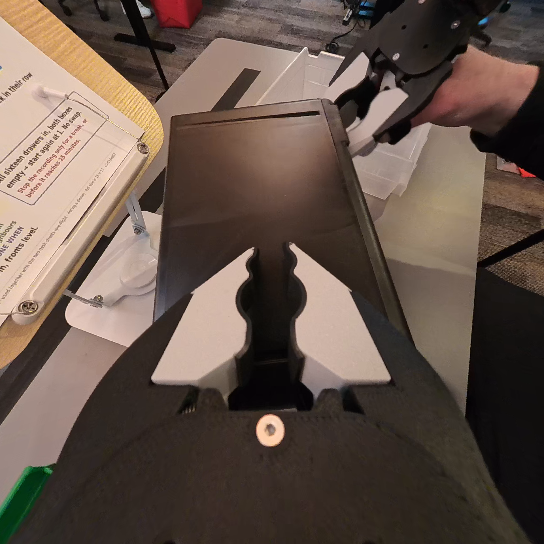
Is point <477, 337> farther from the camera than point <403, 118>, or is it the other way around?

point <477, 337>

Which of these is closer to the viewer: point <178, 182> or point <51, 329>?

point <178, 182>

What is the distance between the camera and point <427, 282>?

38 cm

